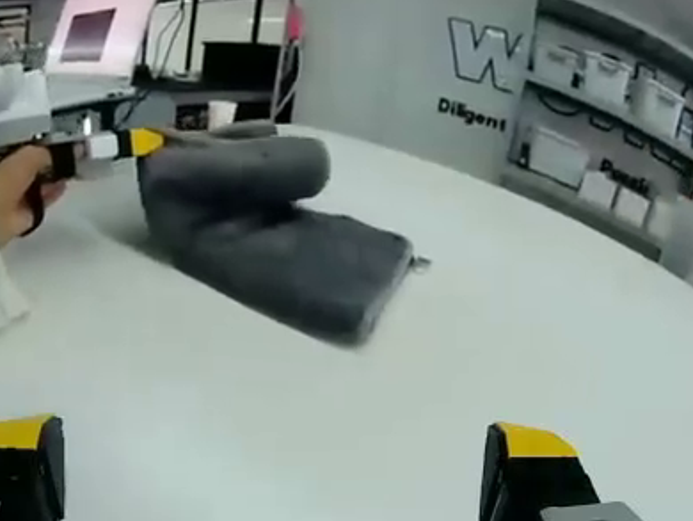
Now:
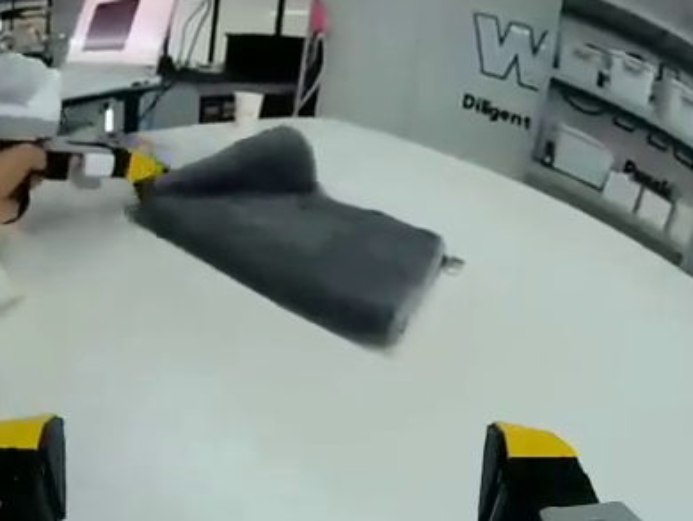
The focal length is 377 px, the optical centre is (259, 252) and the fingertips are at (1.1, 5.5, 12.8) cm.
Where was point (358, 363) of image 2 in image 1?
[332, 366]
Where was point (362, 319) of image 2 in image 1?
[333, 320]
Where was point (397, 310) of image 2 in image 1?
[366, 310]
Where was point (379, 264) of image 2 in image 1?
[349, 267]
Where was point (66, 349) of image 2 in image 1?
[64, 359]
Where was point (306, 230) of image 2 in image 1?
[278, 236]
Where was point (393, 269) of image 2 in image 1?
[362, 271]
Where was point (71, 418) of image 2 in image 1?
[69, 425]
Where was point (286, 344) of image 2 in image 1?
[262, 346]
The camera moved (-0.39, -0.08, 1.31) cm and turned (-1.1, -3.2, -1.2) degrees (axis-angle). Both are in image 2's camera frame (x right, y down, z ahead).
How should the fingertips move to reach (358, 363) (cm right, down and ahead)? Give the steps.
Match in image 1: (332, 366)
Lens distortion: small
Corrected for the turn = (332, 366) rotated by (1.1, 3.2, 1.2) degrees = (351, 361)
Disparity in x = 351 - 358 = -7 px, too small to triangulate
Depth by eye ~ 25.0 cm
Right of the camera ~ 6.9 cm
Down from the camera ~ 7.8 cm
From the fingertips = (right, down, depth) - fingertips = (6.9, 7.8, 25.0) - (1.1, 5.5, 12.8) = (5.8, 2.3, 12.2) cm
Between the fingers? no
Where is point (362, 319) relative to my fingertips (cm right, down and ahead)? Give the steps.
Match in image 1: (333, 320)
Lens distortion: small
Corrected for the turn = (333, 320) rotated by (1.1, 3.2, 1.2) degrees = (353, 315)
Disparity in x = 353 - 362 = -9 px, too small to triangulate
Depth by eye ~ 27.6 cm
Right of the camera ~ 7.9 cm
Down from the camera ~ 5.1 cm
From the fingertips = (right, down, depth) - fingertips = (7.9, 5.1, 27.6) - (1.1, 5.5, 12.8) = (6.8, -0.4, 14.8) cm
Between the fingers? no
